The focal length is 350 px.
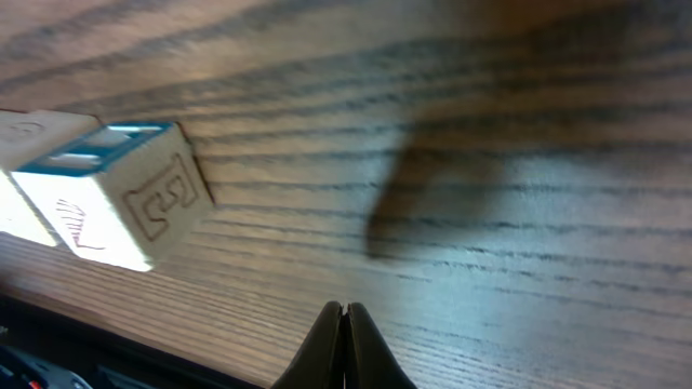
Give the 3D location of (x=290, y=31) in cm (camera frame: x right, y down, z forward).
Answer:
(-1.1, -3.4, 7.4)

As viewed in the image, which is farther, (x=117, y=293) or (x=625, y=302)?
(x=117, y=293)

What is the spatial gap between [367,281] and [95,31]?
104 millimetres

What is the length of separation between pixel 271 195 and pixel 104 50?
0.196ft

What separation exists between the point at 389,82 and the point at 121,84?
78 millimetres

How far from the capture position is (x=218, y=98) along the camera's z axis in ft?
0.298

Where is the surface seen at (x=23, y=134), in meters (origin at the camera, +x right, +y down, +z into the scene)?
(-0.098, -0.018, 0.106)

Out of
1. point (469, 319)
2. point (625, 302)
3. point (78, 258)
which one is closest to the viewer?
point (625, 302)

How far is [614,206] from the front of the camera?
0.072 m

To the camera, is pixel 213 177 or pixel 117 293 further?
pixel 117 293

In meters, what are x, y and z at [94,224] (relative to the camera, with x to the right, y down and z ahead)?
(-0.065, 0.008, 0.090)

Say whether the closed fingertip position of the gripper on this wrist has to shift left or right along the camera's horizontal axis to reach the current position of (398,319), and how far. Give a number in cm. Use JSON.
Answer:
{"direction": "right", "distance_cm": 1.9}

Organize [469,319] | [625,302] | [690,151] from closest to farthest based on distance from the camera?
[690,151], [625,302], [469,319]

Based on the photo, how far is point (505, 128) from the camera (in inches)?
2.77

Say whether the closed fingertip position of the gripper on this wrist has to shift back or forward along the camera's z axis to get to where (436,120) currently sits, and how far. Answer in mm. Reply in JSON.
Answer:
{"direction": "back", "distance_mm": 20}

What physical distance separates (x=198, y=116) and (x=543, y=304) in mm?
107

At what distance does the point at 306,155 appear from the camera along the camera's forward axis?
0.092 metres

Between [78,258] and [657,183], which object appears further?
[78,258]

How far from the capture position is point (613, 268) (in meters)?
0.081

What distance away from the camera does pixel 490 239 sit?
0.287 feet

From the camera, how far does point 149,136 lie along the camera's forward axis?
96 mm

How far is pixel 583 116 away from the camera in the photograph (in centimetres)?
6.4

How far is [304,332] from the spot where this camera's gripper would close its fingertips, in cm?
5.9

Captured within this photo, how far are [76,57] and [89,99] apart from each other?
0.013 meters

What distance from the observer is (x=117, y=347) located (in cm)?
23.7

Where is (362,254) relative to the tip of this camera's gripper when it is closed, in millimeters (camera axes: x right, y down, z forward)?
(6, -16, 12)
